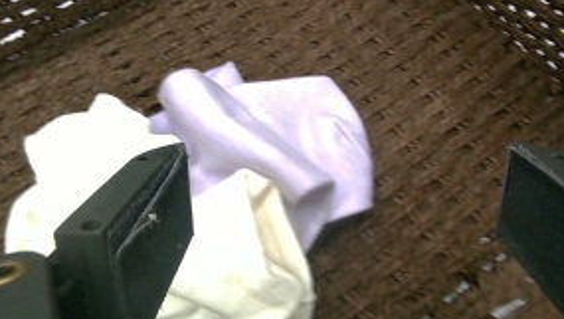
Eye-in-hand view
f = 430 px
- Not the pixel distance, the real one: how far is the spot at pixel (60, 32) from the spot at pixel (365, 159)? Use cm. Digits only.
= 19.5
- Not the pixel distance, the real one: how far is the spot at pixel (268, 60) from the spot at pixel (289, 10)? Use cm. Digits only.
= 3.7
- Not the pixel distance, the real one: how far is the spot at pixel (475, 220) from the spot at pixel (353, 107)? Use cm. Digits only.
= 8.4
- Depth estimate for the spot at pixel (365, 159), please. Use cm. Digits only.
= 20.5
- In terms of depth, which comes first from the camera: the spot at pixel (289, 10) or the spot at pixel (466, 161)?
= spot at pixel (466, 161)
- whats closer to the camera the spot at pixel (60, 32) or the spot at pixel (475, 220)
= spot at pixel (475, 220)
